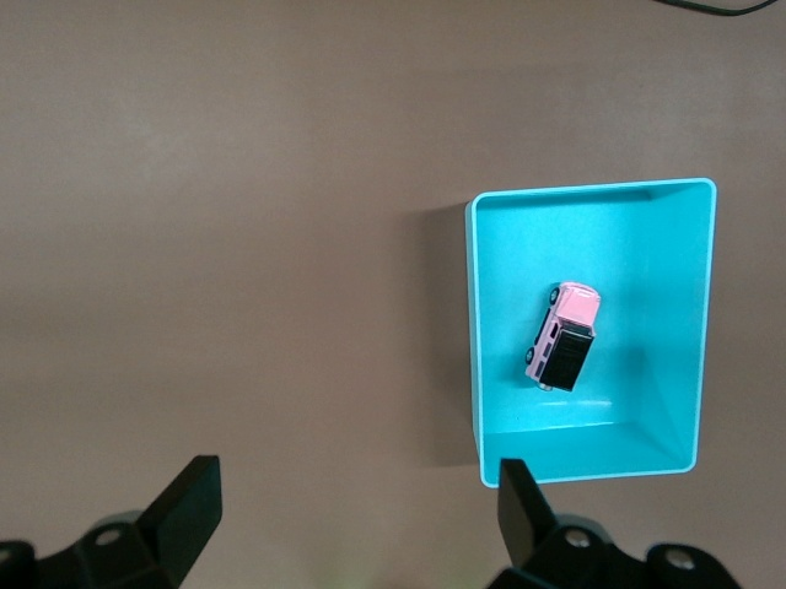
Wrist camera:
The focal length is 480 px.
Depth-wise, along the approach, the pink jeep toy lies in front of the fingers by 37.5 cm.
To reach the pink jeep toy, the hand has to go right.
